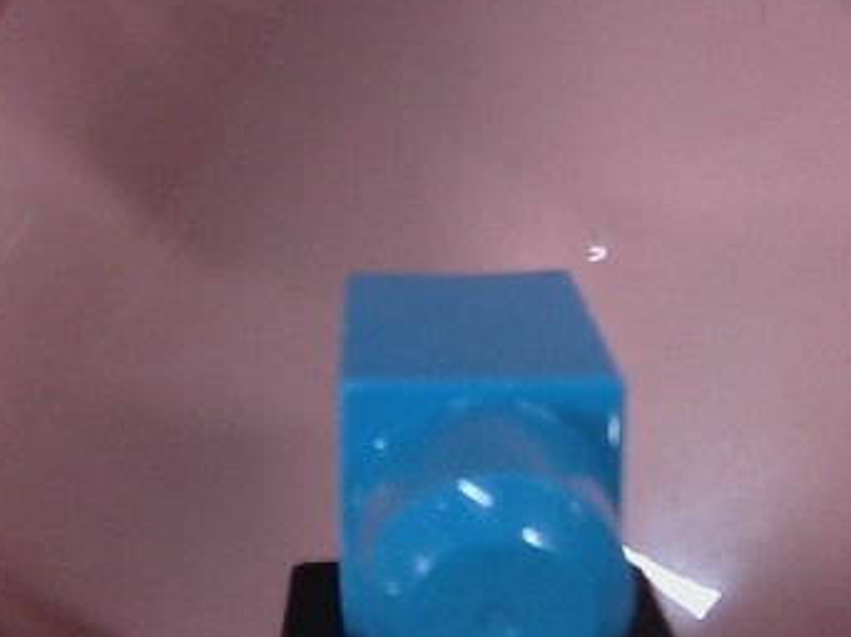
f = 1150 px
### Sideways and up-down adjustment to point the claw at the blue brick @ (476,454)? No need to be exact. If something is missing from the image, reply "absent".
The gripper is lined up with the blue brick @ (476,454) once it moves 3mm left and 33mm up.

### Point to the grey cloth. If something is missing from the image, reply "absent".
absent

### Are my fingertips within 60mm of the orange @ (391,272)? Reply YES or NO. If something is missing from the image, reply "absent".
absent

